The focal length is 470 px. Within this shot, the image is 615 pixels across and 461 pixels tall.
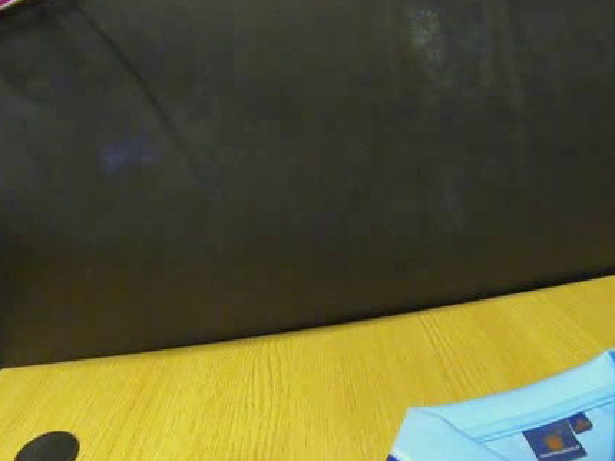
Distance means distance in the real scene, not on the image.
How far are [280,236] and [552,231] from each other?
20.8 centimetres

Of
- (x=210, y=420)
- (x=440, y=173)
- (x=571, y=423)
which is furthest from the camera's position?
(x=440, y=173)

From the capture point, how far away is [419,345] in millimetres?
294

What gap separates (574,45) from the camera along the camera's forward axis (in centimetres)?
27.2

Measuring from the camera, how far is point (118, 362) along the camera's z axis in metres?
0.327

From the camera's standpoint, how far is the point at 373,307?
0.332 metres

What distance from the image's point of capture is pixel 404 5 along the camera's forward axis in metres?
0.262

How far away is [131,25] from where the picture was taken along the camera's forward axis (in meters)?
0.254

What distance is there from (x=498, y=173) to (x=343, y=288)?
146mm

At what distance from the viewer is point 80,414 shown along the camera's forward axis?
26.6cm

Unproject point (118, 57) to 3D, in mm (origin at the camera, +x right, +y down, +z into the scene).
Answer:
(-119, -131, 260)

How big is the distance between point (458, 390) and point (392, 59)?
23.6 centimetres

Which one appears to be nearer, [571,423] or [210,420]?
[571,423]

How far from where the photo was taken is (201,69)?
26.8 centimetres

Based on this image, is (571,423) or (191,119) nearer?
(571,423)

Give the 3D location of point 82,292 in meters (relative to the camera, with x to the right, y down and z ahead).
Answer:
(-0.169, 0.048, 0.312)

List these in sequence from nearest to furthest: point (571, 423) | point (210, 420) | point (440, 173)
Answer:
point (571, 423)
point (210, 420)
point (440, 173)

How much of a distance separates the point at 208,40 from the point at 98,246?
0.574 ft

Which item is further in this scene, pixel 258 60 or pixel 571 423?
pixel 258 60

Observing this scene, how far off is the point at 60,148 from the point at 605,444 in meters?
0.378

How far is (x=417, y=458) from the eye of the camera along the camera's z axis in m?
0.185

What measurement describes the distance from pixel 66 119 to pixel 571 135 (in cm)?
35.2

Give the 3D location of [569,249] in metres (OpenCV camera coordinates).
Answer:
(0.211, 0.010, 0.327)
